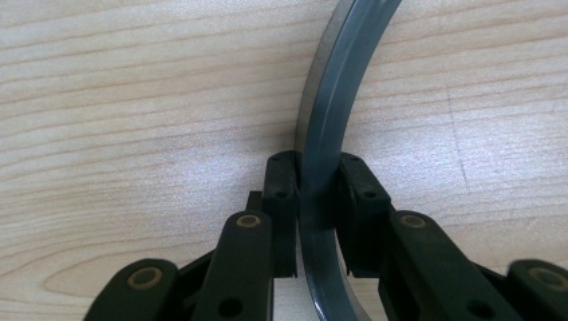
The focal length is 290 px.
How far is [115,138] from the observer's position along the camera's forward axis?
105 mm

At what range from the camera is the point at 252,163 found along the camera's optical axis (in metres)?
0.11

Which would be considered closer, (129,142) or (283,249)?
(283,249)

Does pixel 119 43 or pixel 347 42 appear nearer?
pixel 347 42

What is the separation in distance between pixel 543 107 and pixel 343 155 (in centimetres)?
7.3

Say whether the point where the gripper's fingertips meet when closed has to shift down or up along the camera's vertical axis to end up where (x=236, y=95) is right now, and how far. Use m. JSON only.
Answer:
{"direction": "up", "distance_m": 0.029}

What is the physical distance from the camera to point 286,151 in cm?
10.5

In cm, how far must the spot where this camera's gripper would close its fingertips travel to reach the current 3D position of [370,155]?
2.4

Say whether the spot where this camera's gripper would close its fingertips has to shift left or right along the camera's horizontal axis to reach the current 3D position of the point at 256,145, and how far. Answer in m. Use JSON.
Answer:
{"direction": "left", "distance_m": 0.020}

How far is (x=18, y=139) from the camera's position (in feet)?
0.35

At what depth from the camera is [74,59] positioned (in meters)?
0.10

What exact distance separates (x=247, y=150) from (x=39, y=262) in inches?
4.04

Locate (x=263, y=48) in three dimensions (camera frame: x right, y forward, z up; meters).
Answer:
(-0.007, 0.095, 0.037)

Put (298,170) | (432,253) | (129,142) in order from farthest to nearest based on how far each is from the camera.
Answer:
1. (129,142)
2. (298,170)
3. (432,253)

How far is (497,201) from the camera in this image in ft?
0.36

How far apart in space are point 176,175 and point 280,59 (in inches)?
2.25

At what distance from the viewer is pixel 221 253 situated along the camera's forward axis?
61mm

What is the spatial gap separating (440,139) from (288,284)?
0.259 feet

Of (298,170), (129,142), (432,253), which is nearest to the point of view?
(432,253)

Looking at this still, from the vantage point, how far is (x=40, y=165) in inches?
4.28

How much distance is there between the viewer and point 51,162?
0.11 meters

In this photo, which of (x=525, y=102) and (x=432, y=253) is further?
(x=525, y=102)

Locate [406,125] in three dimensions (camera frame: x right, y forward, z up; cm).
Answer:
(4.3, 10.2, 1.3)

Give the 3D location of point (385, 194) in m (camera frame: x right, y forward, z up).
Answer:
(0.025, 0.072, -0.008)

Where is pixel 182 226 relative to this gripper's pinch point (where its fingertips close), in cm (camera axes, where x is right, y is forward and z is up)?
(-5.1, 0.3, -2.0)

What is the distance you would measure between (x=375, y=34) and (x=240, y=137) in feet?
0.18

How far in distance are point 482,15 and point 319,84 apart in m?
0.06
